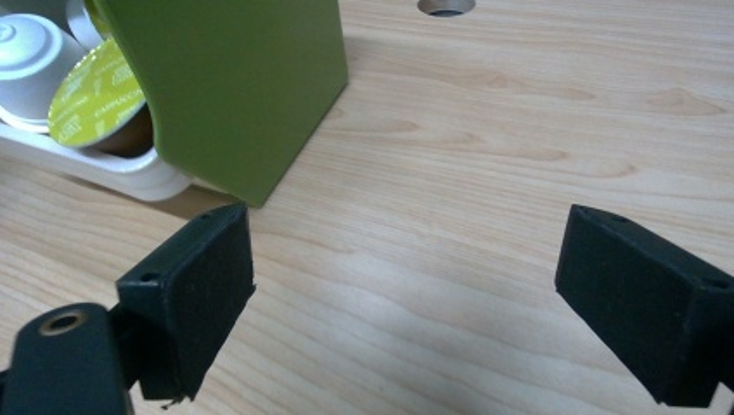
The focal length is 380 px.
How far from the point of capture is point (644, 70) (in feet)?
0.793

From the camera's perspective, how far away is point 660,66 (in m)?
0.242

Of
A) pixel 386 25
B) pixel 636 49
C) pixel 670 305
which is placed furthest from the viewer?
pixel 386 25

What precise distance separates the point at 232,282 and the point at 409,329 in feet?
0.302

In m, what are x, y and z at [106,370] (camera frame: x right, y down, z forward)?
(-0.033, 0.021, 0.047)

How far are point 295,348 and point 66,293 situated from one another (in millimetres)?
118

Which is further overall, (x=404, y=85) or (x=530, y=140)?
(x=404, y=85)

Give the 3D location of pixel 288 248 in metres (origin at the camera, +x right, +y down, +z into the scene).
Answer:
(-0.038, 0.020, 0.182)

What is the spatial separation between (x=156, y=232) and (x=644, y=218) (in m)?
0.240

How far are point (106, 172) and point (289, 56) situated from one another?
99 millimetres

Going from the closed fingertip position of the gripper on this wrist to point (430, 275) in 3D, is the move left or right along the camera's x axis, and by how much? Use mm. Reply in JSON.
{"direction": "right", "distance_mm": 19}

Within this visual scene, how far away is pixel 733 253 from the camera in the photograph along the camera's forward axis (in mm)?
159

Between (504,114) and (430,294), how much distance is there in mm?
128

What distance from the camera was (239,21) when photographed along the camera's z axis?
0.495 feet

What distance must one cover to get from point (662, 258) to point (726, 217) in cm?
15.3

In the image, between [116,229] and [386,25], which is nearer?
[116,229]

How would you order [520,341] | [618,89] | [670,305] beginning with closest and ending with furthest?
[670,305] → [520,341] → [618,89]

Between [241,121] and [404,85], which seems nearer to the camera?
[241,121]

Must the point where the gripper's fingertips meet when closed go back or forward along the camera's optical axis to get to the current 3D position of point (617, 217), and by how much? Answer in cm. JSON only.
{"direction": "back", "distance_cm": 3.1}

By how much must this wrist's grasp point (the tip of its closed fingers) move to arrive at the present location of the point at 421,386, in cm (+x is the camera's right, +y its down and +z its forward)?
(1.2, 6.0, 2.6)

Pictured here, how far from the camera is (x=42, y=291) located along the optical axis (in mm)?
180

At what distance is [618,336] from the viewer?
7.5cm

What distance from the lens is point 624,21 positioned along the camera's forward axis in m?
0.280

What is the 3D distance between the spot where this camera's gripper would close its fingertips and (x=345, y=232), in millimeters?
75

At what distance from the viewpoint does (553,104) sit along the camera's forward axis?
229 mm

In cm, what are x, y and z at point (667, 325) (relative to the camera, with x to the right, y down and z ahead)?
(5.1, 2.0, 6.4)

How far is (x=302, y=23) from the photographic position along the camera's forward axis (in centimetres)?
19.2
